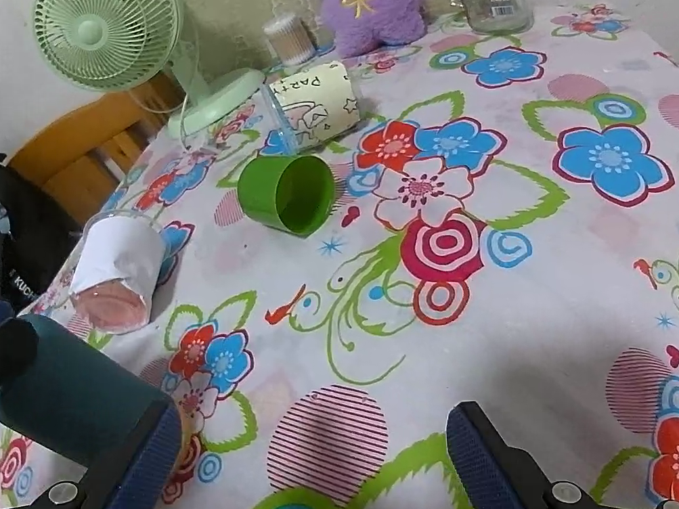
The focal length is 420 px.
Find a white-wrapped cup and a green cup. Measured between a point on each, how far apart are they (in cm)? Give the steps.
White-wrapped cup: at (122, 254), depth ~ 28.0 cm
Green cup: at (288, 193), depth ~ 27.0 cm
Gap across the image ~ 12.7 cm
Depth gap = 28.0 - 27.0 = 1.0 cm
Total distance = sqrt(gap across the image**2 + depth gap**2) = sqrt(12.7**2 + 1.0**2) = 12.7 cm
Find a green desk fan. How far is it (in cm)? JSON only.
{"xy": [107, 10], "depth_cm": 36.9}
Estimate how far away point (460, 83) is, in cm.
32.7
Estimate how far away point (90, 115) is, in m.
0.719
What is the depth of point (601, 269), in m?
0.167
